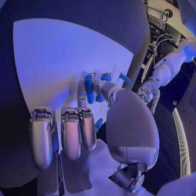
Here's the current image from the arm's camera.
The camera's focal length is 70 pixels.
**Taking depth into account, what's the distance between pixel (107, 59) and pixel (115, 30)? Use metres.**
Approximately 0.066 meters

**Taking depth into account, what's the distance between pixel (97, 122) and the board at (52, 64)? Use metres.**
Approximately 0.305 meters

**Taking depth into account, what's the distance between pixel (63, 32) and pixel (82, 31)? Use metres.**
Approximately 0.033 meters

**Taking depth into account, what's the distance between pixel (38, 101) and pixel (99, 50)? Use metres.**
Approximately 0.145 meters

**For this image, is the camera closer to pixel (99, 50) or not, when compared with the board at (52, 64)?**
No

